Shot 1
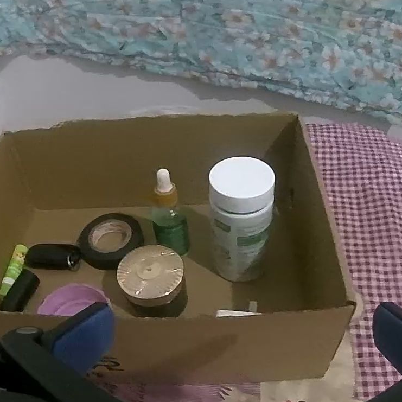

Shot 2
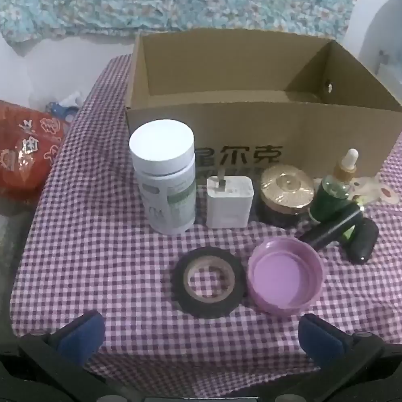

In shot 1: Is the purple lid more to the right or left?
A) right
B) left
B)
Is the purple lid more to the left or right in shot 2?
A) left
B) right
B)
